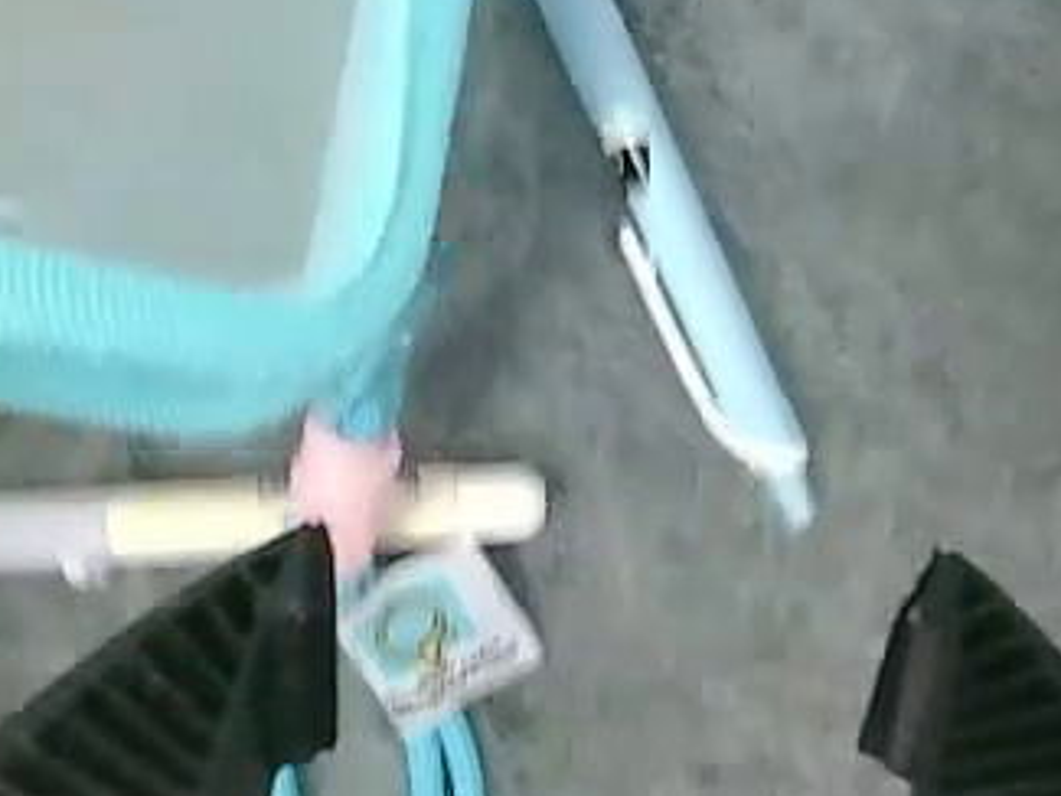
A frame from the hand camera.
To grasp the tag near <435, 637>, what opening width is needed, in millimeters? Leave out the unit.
29
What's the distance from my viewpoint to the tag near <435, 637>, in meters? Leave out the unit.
0.252
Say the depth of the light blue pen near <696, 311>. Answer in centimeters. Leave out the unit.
24.3
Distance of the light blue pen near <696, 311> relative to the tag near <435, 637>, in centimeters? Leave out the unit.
7.1
